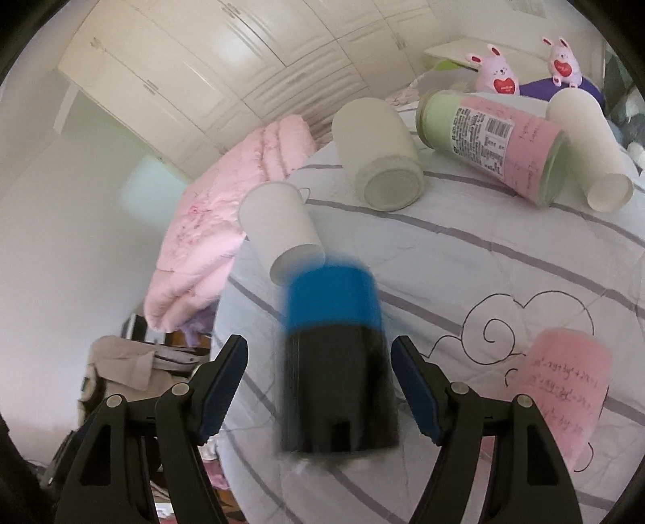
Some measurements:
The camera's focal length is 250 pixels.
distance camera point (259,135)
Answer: 119.0 centimeters
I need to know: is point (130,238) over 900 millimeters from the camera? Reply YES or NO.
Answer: YES
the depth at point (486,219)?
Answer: 15.6 centimeters
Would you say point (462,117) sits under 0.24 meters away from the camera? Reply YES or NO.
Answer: YES
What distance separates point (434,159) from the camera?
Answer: 21.0 centimeters
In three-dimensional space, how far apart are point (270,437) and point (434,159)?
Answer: 29.7 centimeters
